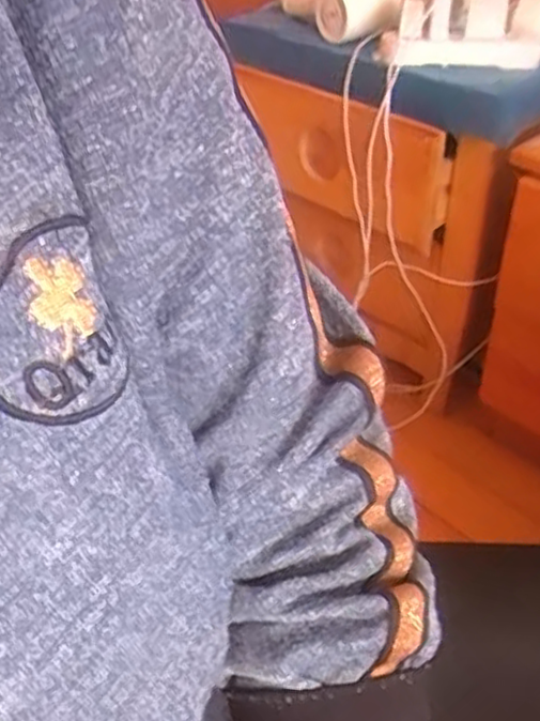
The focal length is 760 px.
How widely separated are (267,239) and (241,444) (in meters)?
0.065

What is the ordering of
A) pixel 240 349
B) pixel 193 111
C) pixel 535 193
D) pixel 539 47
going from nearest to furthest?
pixel 193 111 → pixel 240 349 → pixel 535 193 → pixel 539 47

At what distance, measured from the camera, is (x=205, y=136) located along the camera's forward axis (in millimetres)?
213

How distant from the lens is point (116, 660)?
211mm

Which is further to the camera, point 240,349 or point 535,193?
point 535,193

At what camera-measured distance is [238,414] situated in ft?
0.791

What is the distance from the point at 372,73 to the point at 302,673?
0.874 meters

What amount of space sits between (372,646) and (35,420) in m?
0.154

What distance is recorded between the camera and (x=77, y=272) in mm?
188

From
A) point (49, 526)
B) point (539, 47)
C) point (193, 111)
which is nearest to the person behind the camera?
point (49, 526)

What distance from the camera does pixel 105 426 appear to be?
196 millimetres

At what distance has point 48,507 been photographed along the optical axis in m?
0.191

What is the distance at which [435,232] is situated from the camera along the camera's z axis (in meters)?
1.015

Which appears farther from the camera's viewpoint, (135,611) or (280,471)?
(280,471)

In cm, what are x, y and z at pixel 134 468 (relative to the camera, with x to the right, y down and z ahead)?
(-3.7, 2.9, 20.6)

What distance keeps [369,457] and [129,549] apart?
115mm

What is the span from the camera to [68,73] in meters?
0.181

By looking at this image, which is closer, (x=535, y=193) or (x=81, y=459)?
(x=81, y=459)

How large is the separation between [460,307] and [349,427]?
83.2 centimetres

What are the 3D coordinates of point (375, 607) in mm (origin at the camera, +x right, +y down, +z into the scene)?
(38, 89, 271)

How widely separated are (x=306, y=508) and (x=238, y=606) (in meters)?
0.046

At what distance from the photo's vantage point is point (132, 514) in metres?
0.208

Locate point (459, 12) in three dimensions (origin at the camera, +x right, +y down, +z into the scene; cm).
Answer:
(23.9, -43.8, 98.8)
